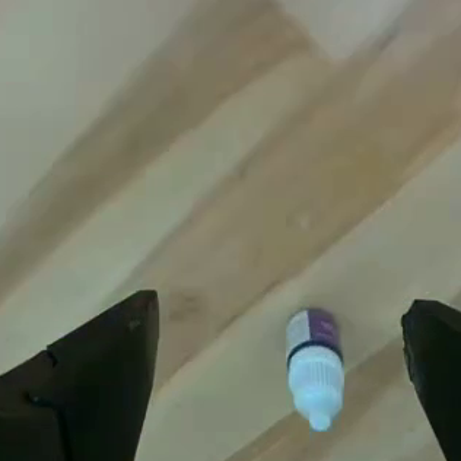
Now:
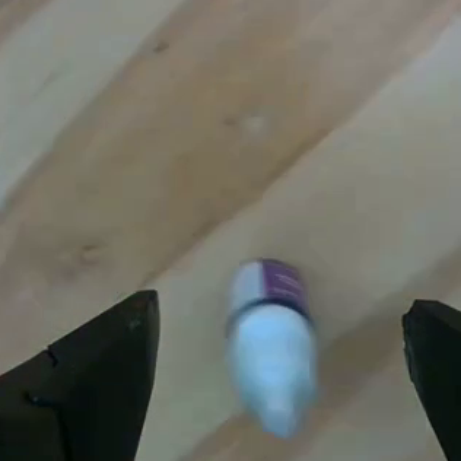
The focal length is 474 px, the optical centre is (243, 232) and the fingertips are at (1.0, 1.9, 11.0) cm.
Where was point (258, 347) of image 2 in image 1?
[306, 376]
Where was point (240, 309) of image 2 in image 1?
[294, 348]
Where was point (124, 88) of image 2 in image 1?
[218, 198]
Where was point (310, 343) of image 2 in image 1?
[340, 373]
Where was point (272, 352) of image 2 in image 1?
[314, 379]
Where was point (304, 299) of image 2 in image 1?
[337, 340]
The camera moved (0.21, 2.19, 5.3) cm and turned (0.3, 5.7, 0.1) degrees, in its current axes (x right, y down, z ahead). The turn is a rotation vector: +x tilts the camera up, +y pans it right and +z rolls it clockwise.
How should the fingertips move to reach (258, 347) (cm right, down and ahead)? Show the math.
Match in image 1: (306, 376)
Lens distortion: small
With the camera's turn undone = (306, 376) rotated by (-0.3, -5.7, -0.1) degrees = (259, 377)
Disparity in y = 377 - 347 = 30 px
Pixels from centre = 377 - 232 = 145 px
Depth = (focal length * move down - pixels from centre * move ahead) / disparity = (474 * 2.19 - 145 * 5.3) / 30 = (1038.06 - 768.5) / 30 = 269.56 / 30 = 9.0 cm
Right of the camera = (x - centre x) * depth / focal length = (258 - 243) * 9.0 / 474 = 0.3 cm
Down from the camera = (y - centre y) * depth / focal length = (347 - 232) * 9.0 / 474 = 2.2 cm
Offset = (right, down, depth) - fingertips = (0.3, 2.2, 9.0) - (1.0, 1.9, 11.0) = (-0.7, 0.3, -2.0) cm
Is that point where the fingertips would close? yes
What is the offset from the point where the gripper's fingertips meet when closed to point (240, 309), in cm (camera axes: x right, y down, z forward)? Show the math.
Match in image 1: (294, 348)
Lens distortion: small
With the camera's turn undone = (294, 348) rotated by (-0.3, -5.7, -0.1) degrees = (247, 350)
Disparity in y = 350 - 309 = 41 px
Pixels from centre = 350 - 232 = 118 px
Depth = (focal length * move down - pixels from centre * move ahead) / disparity = (474 * 2.19 - 118 * 5.3) / 41 = (1038.06 - 625.4) / 41 = 412.66 / 41 = 10.1 cm
Right of the camera = (x - centre x) * depth / focal length = (240 - 243) * 10.1 / 474 = -0.1 cm
Down from the camera = (y - centre y) * depth / focal length = (309 - 232) * 10.1 / 474 = 1.6 cm
Offset = (right, down, depth) - fingertips = (-0.1, 1.6, 10.1) - (1.0, 1.9, 11.0) = (-1.1, -0.3, -0.9) cm
Is that point where the fingertips would close? yes
